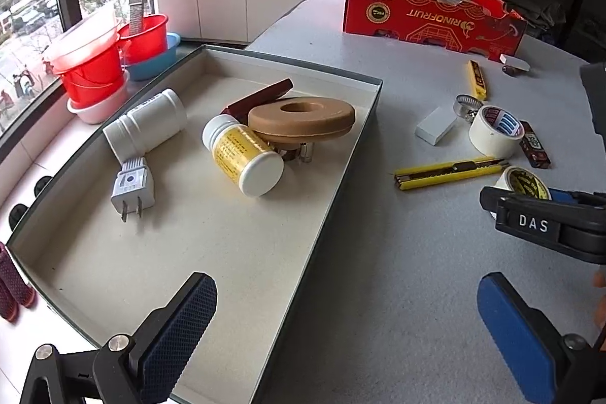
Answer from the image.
- From which side should air be blown at the red cardboard box located at (x=479, y=24) to move it toward the photo's middle, right or left?
- right
- Is the strip of image to the left of the red cardboard box located at (x=479, y=24) wider than the strip to its right?
- yes
